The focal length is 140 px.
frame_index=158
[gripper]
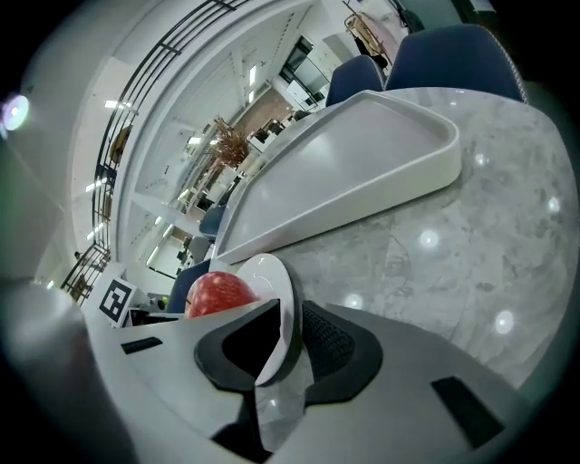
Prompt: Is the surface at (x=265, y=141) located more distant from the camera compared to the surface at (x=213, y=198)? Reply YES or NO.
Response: YES.

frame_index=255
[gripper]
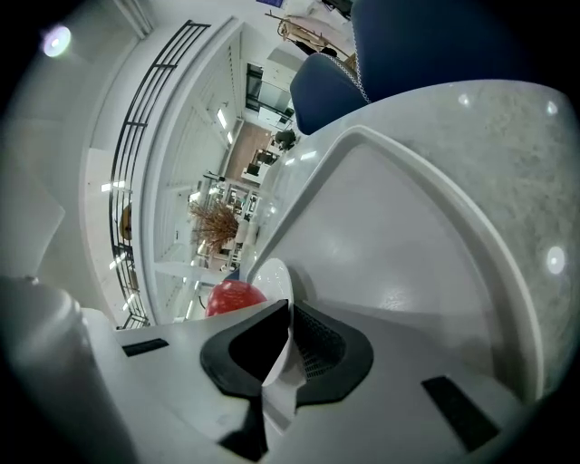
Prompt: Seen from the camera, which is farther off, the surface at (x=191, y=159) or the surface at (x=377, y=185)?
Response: the surface at (x=191, y=159)

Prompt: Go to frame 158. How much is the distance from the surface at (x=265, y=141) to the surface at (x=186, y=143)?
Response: approx 8.5 feet

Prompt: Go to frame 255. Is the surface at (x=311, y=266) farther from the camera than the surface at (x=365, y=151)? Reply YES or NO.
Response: YES.

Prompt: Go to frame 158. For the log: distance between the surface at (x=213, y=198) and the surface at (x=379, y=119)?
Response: Straight line: 9.6 feet.

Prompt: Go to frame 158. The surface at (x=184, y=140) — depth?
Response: 9.1 feet or so.

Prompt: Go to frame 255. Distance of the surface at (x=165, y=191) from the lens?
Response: It's about 7.3 feet away.

